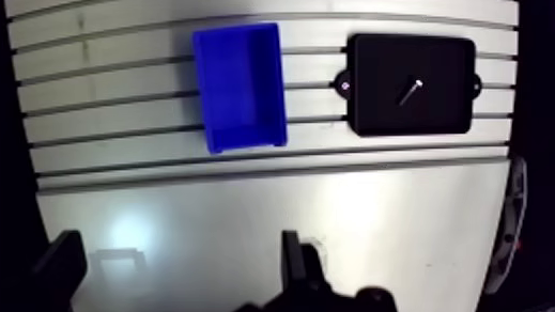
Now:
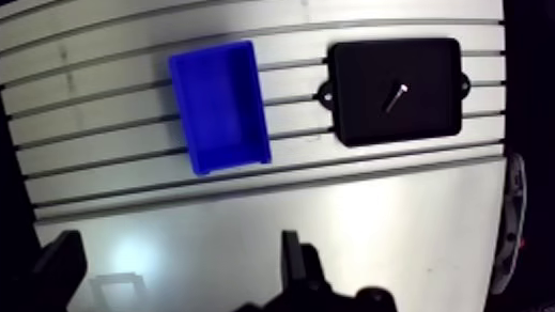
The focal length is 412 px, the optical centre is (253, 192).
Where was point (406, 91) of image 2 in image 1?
[421, 87]
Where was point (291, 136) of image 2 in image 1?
[305, 121]
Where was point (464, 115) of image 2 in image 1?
[474, 115]
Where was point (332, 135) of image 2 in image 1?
[345, 123]
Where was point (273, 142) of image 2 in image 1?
[289, 126]
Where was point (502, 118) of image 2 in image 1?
[509, 120]
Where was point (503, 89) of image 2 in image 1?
[512, 93]
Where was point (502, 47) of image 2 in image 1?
[514, 52]
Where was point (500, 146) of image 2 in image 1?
[505, 149]
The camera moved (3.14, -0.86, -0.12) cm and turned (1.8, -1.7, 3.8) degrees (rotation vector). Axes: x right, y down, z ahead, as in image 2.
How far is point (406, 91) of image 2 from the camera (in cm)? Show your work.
In image 1: (421, 87)
Lens distortion: too large to triangulate
Depth by eye ~ 55.9 cm
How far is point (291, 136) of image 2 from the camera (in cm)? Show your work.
In image 1: (305, 121)
Lens distortion: small
Without the rotation = (305, 121) rotated by (-1.8, 1.7, -3.8) degrees = (313, 130)
Disparity in x = 313 - 291 = 22 px
Pixels from centre = 313 - 253 = 60 px
Depth = (focal length * move right - pixels from centre * move ahead) / disparity = (412 * 3.14 - 60 * (-0.12)) / 22 = (1293.68 - (-7.2)) / 22 = 1300.88 / 22 = 59.1 cm
